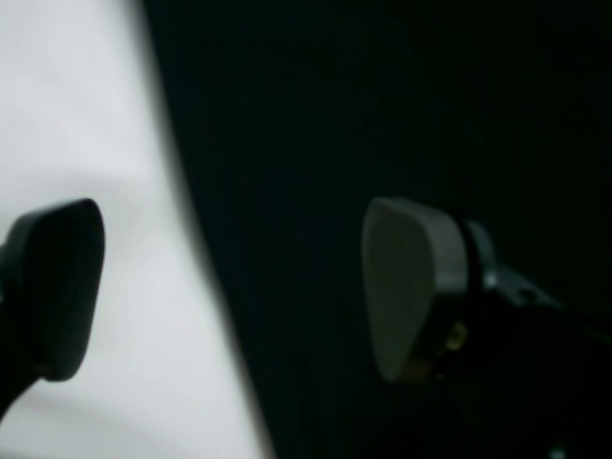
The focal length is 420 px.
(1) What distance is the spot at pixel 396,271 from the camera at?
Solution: It's roughly 8.5 cm from the lens.
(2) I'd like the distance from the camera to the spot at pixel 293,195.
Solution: It's roughly 19.4 cm from the lens.
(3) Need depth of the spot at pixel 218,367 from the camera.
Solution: Somewhere near 20.2 cm.
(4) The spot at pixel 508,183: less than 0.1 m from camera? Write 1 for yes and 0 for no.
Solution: 0
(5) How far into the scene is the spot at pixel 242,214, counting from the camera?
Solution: About 19.7 cm from the camera.
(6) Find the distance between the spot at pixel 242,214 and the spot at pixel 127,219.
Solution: The distance is about 6.0 cm.
